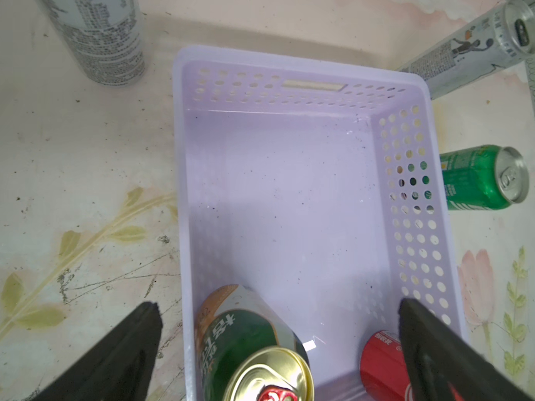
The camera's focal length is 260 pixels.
Question: gap between jaw tips and the dark green-and-white can seen at (245, 343)? Roughly is fine.
Answer: 0.07 m.

